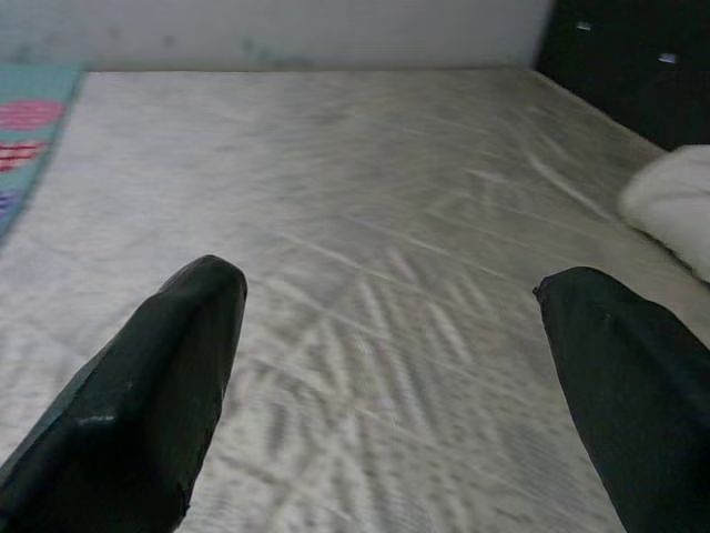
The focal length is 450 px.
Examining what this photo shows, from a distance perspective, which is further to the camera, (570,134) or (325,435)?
(570,134)

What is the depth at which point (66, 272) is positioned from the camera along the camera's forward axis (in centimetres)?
57.8

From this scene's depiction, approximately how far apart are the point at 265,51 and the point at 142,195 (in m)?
0.634

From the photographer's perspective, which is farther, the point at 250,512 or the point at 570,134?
the point at 570,134

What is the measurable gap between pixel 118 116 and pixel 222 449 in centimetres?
76.0

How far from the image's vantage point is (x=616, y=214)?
812 millimetres

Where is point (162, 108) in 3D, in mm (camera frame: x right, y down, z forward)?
(-406, -325, 950)

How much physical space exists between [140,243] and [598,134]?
3.309ft

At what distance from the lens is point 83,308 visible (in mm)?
537

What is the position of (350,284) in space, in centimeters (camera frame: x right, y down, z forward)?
(-0.7, 3.0, 60.5)

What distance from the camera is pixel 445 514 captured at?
398 mm

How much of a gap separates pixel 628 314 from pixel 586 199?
866 mm

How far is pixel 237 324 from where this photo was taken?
10.0cm

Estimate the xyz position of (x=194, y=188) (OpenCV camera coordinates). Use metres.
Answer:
(-0.264, -0.122, 0.743)

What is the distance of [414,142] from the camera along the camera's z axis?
0.940 metres

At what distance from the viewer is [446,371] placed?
512mm

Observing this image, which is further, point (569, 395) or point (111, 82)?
point (111, 82)

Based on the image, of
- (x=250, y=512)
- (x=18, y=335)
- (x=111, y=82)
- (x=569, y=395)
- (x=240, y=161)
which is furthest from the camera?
(x=111, y=82)

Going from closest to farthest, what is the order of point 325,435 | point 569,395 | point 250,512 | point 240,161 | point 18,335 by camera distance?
point 569,395, point 250,512, point 325,435, point 18,335, point 240,161

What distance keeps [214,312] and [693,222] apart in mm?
782

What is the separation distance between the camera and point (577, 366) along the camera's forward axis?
0.289ft

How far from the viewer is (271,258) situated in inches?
24.87

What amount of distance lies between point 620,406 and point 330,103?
1.054m
